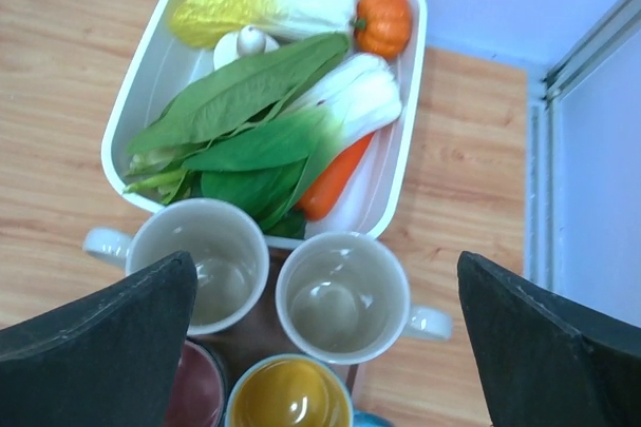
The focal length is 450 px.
the white mug located at <199, 226> left/right of gripper: Left.
fingertip advance needed to reach the white mug located at <199, 226>: 12.7 cm.
